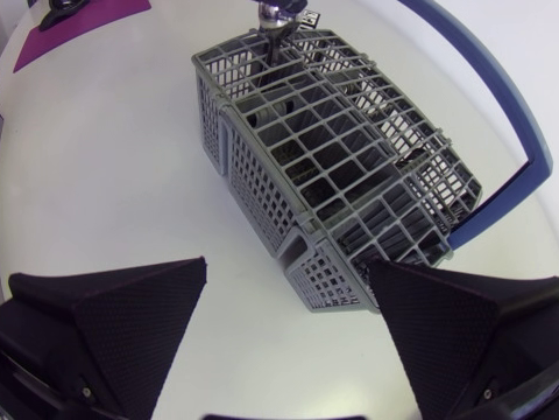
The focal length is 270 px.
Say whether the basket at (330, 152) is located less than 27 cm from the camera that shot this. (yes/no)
Yes
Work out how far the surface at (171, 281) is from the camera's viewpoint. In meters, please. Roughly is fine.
Its depth is about 0.08 m.
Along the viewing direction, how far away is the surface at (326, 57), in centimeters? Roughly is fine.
The surface at (326, 57) sits about 20 cm away.
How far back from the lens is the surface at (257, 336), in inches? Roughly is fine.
About 8 in from the camera.
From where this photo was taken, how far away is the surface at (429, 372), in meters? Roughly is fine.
Around 0.06 m.
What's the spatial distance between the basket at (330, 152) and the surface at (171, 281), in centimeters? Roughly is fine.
About 12 cm.
